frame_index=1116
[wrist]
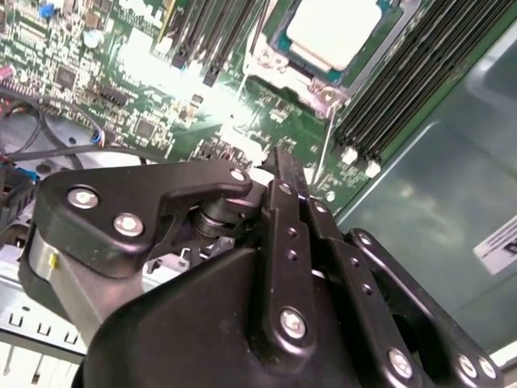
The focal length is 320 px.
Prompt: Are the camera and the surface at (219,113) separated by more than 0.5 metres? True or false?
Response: false

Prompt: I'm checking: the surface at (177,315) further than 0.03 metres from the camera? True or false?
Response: true

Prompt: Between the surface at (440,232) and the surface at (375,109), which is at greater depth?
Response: the surface at (375,109)

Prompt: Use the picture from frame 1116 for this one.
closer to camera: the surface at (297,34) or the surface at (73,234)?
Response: the surface at (73,234)

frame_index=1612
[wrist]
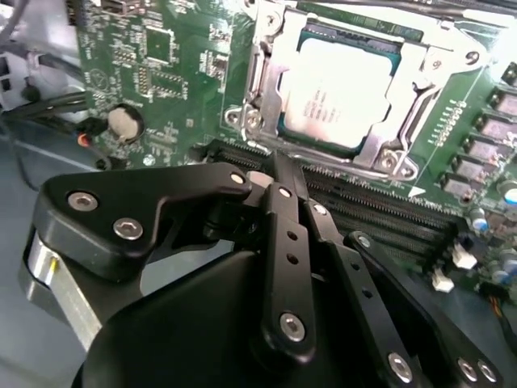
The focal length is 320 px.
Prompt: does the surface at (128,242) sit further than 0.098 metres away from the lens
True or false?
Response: false

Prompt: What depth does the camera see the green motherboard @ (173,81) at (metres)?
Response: approximately 0.171 metres

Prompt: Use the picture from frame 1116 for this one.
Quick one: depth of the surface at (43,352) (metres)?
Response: approximately 0.235 metres

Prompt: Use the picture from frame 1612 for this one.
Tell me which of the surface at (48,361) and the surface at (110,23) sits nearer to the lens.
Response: the surface at (48,361)

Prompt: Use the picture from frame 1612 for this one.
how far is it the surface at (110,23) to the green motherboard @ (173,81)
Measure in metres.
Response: approximately 0.042 metres

